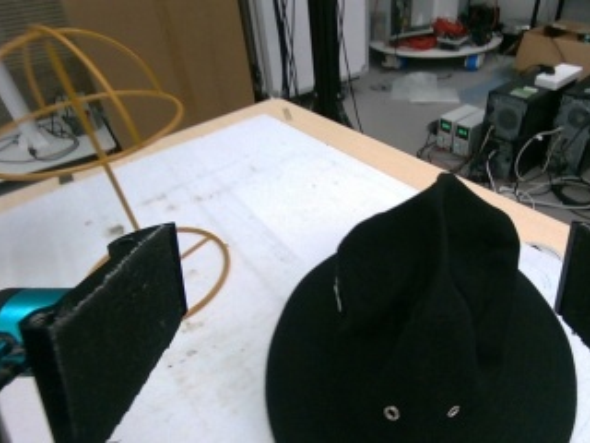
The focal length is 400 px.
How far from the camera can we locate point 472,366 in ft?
0.741

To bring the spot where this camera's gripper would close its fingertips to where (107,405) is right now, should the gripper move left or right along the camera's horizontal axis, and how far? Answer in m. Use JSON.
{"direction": "left", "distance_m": 0.048}

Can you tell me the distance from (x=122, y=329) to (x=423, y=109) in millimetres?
2483

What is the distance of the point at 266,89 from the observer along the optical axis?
2.300 meters

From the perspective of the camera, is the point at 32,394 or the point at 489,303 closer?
the point at 489,303

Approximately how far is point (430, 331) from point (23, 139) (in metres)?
2.551

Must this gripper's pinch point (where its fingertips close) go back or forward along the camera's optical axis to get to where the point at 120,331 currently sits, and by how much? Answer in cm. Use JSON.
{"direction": "back", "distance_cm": 4.0}

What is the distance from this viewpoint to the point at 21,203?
645 millimetres

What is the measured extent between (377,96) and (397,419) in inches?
100.00

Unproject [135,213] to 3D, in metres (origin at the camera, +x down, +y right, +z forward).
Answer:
(-0.011, -0.215, 0.562)

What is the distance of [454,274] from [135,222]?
1.004 feet

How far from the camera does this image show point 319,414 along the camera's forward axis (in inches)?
11.39

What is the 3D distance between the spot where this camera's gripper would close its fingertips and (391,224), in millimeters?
158

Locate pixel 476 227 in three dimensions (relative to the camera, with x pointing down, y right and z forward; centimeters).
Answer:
(0.4, 12.7, 27.0)

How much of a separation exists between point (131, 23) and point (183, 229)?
5.617 feet

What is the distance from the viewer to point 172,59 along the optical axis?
1.999 metres

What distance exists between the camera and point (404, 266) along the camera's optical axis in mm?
253

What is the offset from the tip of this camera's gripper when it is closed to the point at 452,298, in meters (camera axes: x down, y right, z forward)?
(0.036, 0.069, 0.104)

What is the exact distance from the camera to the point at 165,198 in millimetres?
581

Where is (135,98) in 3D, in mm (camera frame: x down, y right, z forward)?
(-594, -767, 1998)

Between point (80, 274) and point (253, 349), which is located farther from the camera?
point (80, 274)

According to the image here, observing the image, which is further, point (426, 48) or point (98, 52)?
point (426, 48)

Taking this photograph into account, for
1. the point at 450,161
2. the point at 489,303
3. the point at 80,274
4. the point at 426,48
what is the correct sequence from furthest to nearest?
the point at 426,48 > the point at 450,161 > the point at 80,274 > the point at 489,303

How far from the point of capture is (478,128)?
68.18 inches

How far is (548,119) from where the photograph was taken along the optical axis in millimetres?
1529

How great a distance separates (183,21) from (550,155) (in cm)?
176.3

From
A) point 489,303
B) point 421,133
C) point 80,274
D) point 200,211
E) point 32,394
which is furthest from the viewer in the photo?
point 421,133
